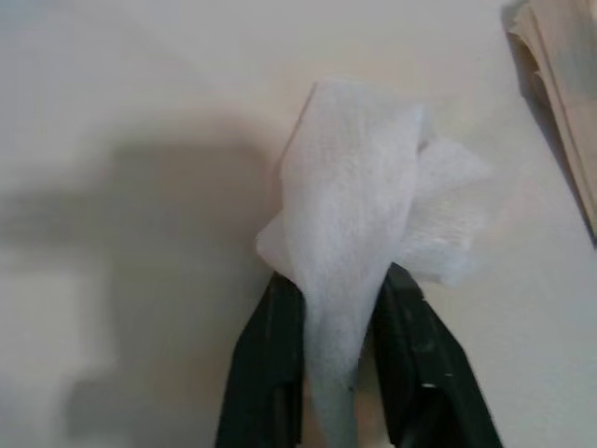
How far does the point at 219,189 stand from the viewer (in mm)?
98

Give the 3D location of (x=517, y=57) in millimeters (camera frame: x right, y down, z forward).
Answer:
(71, -53, 123)

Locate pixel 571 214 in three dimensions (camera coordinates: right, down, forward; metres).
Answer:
(0.082, -0.002, 0.114)

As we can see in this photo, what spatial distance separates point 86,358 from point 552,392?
0.116 metres

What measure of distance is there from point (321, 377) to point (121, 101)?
8.5 cm

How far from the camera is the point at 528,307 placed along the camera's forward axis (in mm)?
105

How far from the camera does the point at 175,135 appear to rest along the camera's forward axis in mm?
101

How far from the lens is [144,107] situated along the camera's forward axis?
101 mm

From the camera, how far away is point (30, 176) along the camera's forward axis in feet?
0.304

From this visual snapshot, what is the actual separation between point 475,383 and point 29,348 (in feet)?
0.310

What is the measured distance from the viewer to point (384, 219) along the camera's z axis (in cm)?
7.8

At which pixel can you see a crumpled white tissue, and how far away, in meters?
[359,224], 0.076 meters

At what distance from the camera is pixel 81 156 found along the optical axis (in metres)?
0.096

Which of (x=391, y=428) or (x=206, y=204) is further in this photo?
(x=206, y=204)

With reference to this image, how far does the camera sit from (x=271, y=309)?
0.233 feet

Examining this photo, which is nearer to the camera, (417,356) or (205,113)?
(417,356)

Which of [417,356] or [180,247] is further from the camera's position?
[180,247]

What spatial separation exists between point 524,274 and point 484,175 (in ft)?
0.100
